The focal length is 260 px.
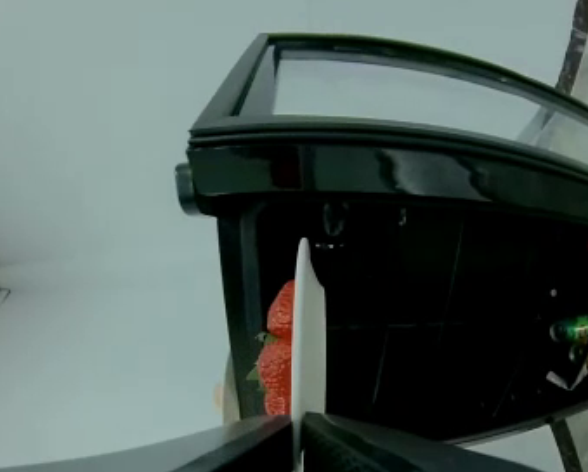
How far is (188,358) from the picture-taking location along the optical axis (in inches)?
31.34

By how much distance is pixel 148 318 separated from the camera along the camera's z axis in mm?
928

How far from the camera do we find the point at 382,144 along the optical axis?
0.16 metres

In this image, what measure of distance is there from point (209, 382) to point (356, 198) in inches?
31.32

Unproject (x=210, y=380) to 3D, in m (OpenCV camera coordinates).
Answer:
(-0.273, 0.453, 0.734)

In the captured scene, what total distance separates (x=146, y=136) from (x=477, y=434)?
1.07m

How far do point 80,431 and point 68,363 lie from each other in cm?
29.5

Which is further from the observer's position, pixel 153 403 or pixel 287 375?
pixel 153 403

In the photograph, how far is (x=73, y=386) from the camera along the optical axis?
68.5cm

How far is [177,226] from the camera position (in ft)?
3.12

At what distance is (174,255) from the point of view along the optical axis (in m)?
1.03

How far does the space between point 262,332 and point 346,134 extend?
0.18 meters

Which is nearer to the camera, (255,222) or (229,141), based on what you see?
(229,141)

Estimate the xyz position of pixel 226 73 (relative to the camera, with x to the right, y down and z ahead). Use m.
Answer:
(-0.182, -0.445, 0.674)

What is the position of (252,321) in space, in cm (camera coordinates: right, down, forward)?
(-4.0, 8.0, 23.5)

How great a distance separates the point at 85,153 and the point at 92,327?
0.67 metres

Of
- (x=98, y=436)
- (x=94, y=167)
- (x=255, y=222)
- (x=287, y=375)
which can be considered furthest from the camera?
(x=94, y=167)

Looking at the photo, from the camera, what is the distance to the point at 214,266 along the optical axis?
105.9cm

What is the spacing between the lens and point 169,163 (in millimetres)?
817

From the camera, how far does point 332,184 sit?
0.17 m

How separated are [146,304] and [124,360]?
25.3cm

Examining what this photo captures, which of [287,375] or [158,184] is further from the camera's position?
[158,184]

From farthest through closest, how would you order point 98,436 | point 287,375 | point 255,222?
point 98,436 > point 255,222 > point 287,375
